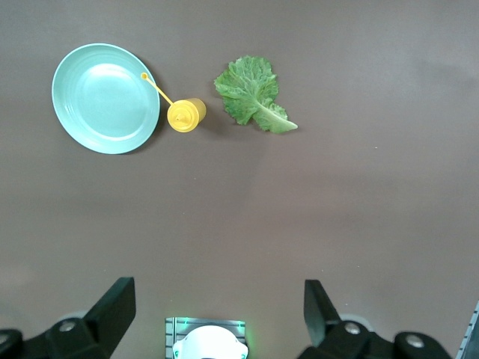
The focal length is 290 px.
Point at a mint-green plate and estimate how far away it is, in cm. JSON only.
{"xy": [107, 108], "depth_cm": 55.8}
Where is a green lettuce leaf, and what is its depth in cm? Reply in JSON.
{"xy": [247, 85], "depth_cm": 53.8}
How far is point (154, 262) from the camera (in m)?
0.664
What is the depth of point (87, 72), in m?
0.537
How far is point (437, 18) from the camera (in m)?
0.529
